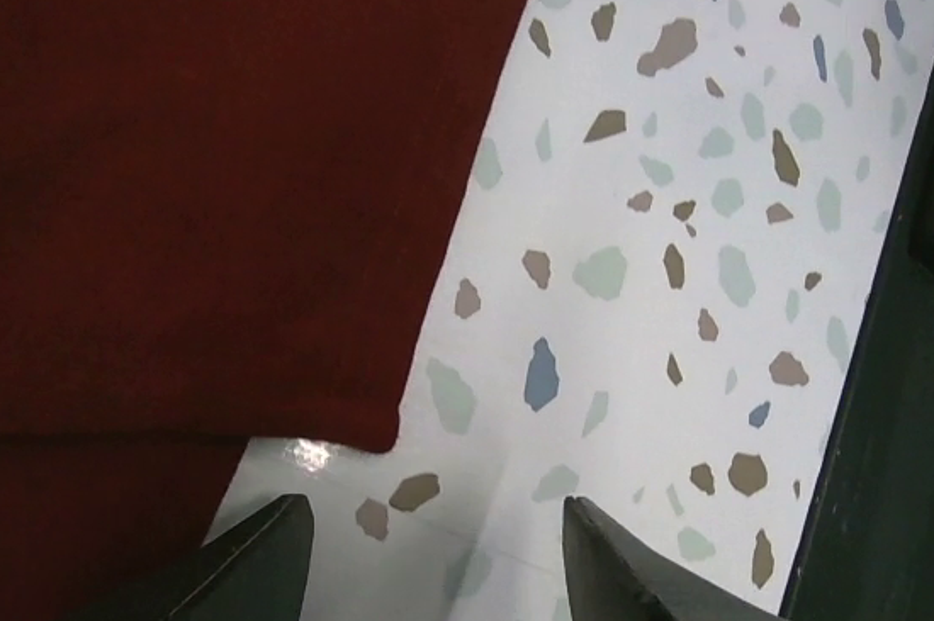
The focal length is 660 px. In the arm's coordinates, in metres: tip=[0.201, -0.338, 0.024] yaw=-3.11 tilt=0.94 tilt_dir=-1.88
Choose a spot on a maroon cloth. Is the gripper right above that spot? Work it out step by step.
Maroon cloth: at (191, 192)
Where the gripper would land: (406, 500)
Gap right in the image ≈ -0.052 m
Gap up in the image ≈ 0.067 m
Image right, in the arm's axes = (cos(yaw), sin(yaw)) = (cos(-3.11), sin(-3.11)) = (-1.000, -0.032)
Image up, in the arm's axes = (-sin(yaw), cos(yaw)) = (0.032, -1.000)
Move = gap right × image right + gap up × image up = -0.052 × (-1.000, -0.032) + 0.067 × (0.032, -1.000) = (0.054, -0.065) m
Goal = tip + move = (0.201, -0.338) + (0.054, -0.065) = (0.255, -0.403) m
Length of the move = √(0.054² + (-0.065)²) = 0.085 m
Lined up (within 0.02 m)? 0.085 ≥ 0.02, so no
